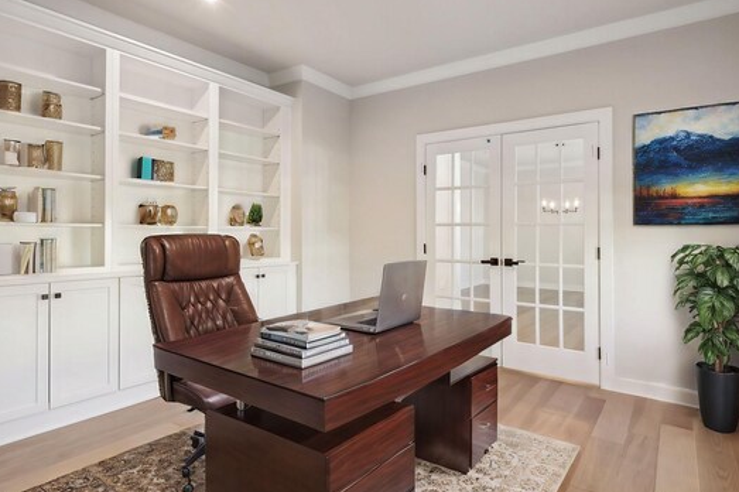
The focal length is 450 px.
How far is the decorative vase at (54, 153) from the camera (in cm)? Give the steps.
Edge pixels: (53, 140), (52, 170)
Physical size ~ 18.8 cm
Size in pixels = sqrt((53 - 52)**2 + (170 - 140)**2) = 30 px
Depth = focal length * physical size / size in pixels = 450 * 18.8 / 30 = 282.0 cm
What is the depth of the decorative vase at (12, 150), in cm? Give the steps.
Edge pixels: (11, 139), (11, 166)
Physical size ~ 15.9 cm
Size in pixels = 166 - 139 = 27 px
Depth = focal length * physical size / size in pixels = 450 * 15.9 / 27 = 265.0 cm
